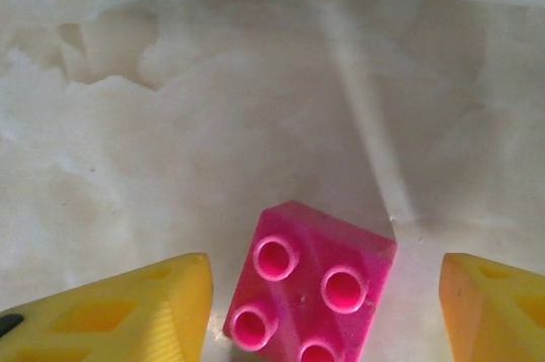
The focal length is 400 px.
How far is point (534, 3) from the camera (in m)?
0.07
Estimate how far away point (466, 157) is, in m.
0.10
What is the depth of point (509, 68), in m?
0.10
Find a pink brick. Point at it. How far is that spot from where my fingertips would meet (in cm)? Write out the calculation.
Where the fingertips would meet: pixel (327, 273), depth ≈ 9.3 cm
Pink brick: pixel (316, 270), depth ≈ 8.5 cm
Ahead = object depth − fingertip depth = 8.5 − 9.3 = -0.8 cm
Right of the fingertips ≈ -0.2 cm
Down from the fingertips ≈ -0.4 cm
Total distance = √(ahead² + right² + down²) = √((-0.8)² + (-0.2)² + (-0.4)²) = 0.9 cm
